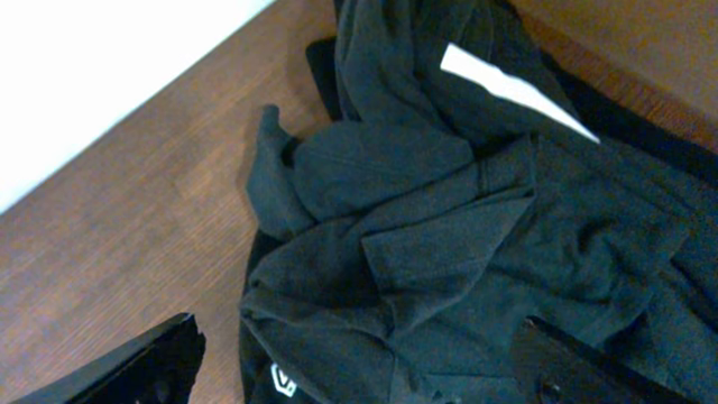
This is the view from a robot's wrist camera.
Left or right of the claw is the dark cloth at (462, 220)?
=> right
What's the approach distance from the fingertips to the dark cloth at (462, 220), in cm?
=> 7.7 centimeters
